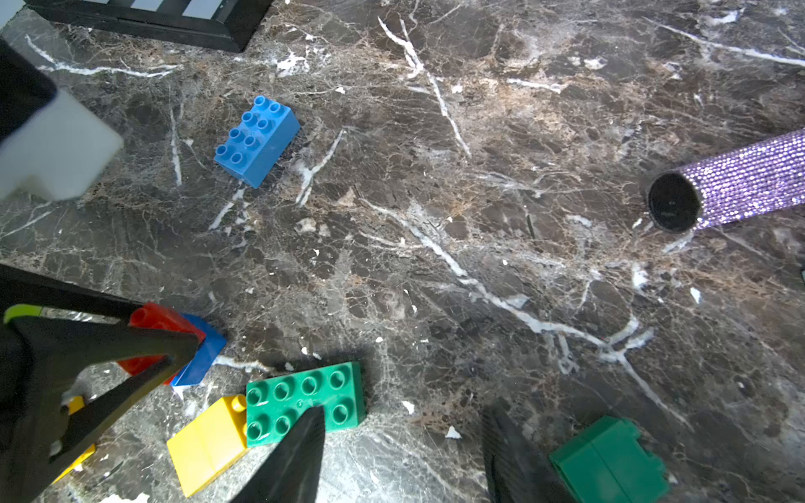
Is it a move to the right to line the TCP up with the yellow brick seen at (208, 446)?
No
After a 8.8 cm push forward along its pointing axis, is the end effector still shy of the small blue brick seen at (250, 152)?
Yes
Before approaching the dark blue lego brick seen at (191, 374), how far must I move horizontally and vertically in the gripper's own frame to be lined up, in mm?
You'd move 130 mm left and 51 mm down.
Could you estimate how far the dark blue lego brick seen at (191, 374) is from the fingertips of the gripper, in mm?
Distance is 153 mm.
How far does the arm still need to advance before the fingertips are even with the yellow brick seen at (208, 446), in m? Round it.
Around 0.04 m to go.
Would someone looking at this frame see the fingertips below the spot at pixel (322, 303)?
Yes.
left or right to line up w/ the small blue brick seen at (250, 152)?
Left for the small blue brick seen at (250, 152).
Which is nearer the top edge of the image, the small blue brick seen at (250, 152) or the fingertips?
The small blue brick seen at (250, 152) is closer to the top edge than the fingertips.
